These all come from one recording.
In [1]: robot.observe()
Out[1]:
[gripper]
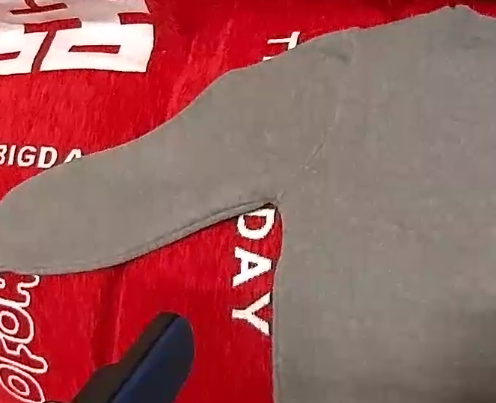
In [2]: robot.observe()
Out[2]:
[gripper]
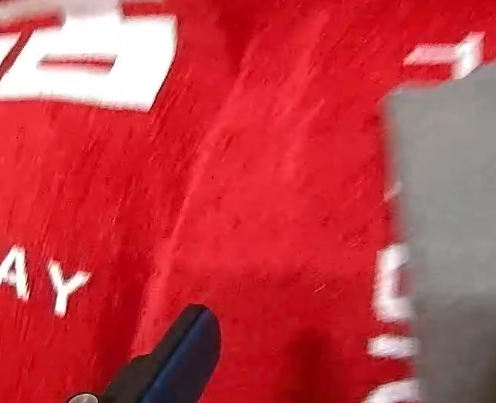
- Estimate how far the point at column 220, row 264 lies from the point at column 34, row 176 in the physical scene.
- 14.5 cm.
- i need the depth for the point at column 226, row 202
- 21.8 cm.
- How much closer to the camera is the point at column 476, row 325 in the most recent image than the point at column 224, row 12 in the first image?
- 36.6 cm.
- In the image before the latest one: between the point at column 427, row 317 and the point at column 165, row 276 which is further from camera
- The point at column 165, row 276.
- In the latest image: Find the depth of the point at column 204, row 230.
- 21.9 cm.
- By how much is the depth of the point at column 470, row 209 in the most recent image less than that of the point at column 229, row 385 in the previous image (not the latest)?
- 23.4 cm.
